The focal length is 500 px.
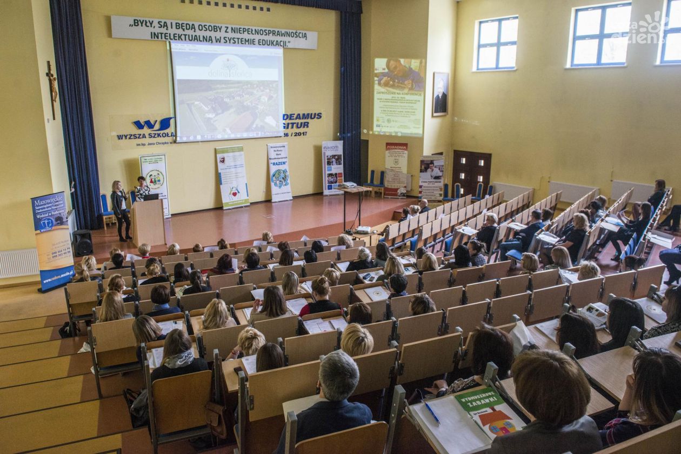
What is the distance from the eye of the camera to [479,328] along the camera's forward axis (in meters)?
3.10

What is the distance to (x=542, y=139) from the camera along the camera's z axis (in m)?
12.7

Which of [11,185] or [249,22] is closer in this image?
[11,185]

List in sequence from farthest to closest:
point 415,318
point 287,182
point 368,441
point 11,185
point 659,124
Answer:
point 287,182 → point 659,124 → point 11,185 → point 415,318 → point 368,441

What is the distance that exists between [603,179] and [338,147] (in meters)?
6.91

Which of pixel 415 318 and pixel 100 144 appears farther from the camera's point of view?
pixel 100 144

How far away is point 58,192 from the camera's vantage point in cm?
799

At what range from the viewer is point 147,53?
1122 centimetres

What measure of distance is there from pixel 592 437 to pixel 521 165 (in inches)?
475

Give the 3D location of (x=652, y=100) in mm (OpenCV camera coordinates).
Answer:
(6690, -2705, 10672)

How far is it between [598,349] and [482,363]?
35.9 inches

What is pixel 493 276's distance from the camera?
6227 mm

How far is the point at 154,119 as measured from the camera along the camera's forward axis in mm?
11555

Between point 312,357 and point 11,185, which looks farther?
point 11,185

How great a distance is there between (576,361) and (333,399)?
136 cm

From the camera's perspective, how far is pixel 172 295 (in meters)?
5.48

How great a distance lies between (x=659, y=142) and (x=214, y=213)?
33.6 ft

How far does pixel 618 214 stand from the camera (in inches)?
369

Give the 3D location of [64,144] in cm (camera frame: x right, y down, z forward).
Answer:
(-571, -170, 1030)

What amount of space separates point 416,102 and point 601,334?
420 inches

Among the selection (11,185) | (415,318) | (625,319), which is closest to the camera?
(625,319)

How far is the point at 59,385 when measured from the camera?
4.94 m

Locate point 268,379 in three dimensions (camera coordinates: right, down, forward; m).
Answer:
(-0.43, 0.91, 2.98)
